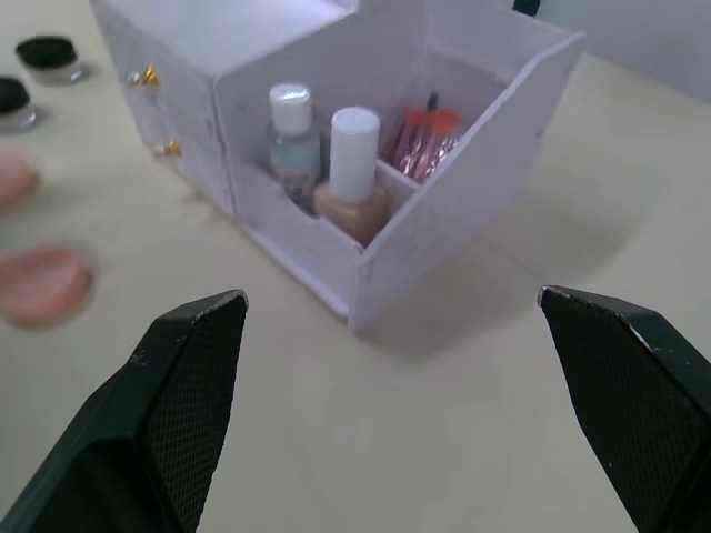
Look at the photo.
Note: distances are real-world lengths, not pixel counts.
Between the spot at (219, 243) and the spot at (331, 210), the distance is 110 mm.
The camera sees the spot at (178, 474) at a depth of 64 mm.
Depth comparison of the spot at (20, 73) and the spot at (423, 349): the farther is the spot at (20, 73).
The scene depth at the spot at (331, 210) is 240 mm.
From where the picture was taken, the spot at (438, 108) is about 344 mm away.
From the look of it, the spot at (219, 243) is 310 mm from the camera.
